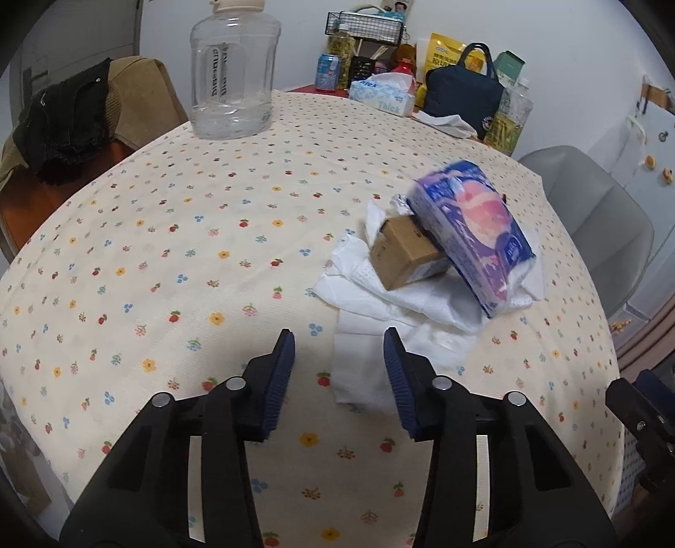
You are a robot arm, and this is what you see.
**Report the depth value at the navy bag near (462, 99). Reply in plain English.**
52.3 centimeters.

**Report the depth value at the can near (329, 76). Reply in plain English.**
56.4 centimeters.

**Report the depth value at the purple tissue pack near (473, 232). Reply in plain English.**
10.4 centimeters.

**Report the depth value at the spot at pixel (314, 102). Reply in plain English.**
47.5 centimeters.

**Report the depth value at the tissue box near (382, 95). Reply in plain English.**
47.0 centimeters.

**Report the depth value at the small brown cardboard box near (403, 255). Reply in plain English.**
11.8 centimeters.

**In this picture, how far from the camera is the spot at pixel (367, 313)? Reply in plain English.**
Close to 14.6 centimeters.

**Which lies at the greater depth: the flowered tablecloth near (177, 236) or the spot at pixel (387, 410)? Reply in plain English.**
Farther: the flowered tablecloth near (177, 236)

